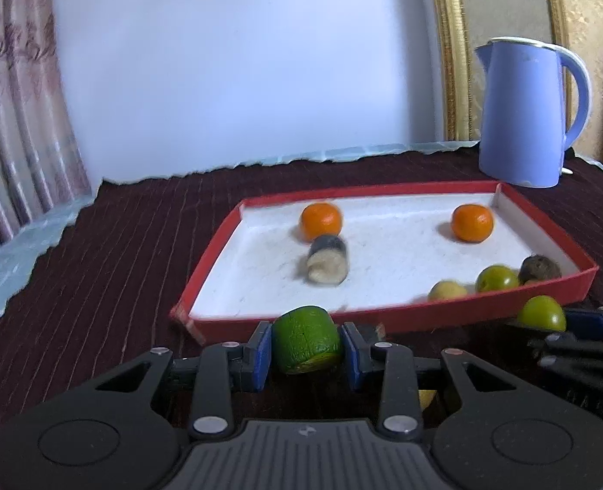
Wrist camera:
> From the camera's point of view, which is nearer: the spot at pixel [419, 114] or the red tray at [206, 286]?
The red tray at [206, 286].
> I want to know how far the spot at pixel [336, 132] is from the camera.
Approximately 88.4 cm.
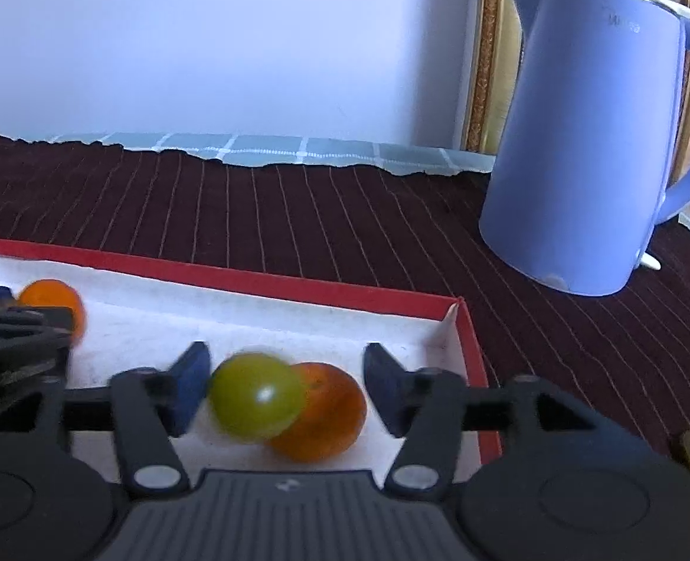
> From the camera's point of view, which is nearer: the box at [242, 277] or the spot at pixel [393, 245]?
The box at [242, 277].
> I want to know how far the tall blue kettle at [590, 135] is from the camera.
Approximately 26.0 cm.
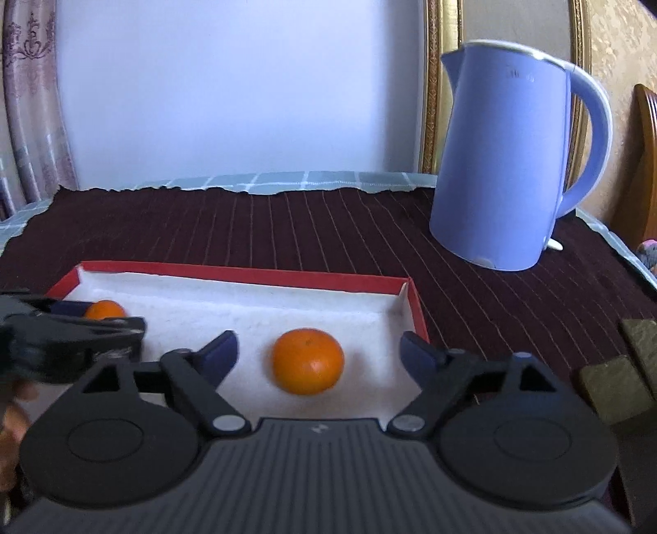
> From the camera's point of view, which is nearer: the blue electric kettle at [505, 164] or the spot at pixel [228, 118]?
The blue electric kettle at [505, 164].
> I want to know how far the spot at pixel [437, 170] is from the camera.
Approximately 60.4 cm.
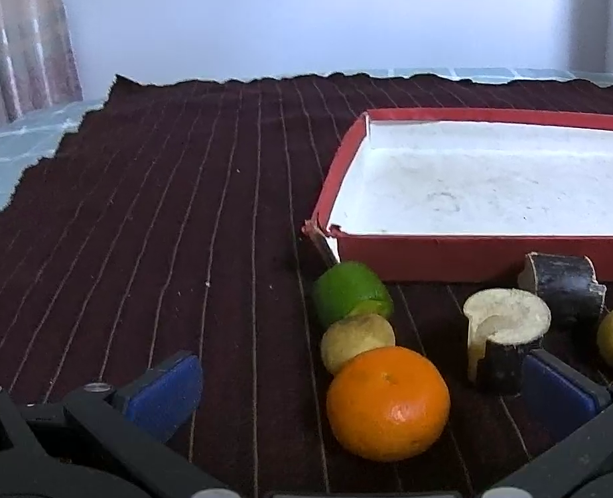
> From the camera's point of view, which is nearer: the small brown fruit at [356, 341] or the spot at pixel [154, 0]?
The small brown fruit at [356, 341].
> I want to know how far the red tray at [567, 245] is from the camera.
Approximately 21.5 cm.
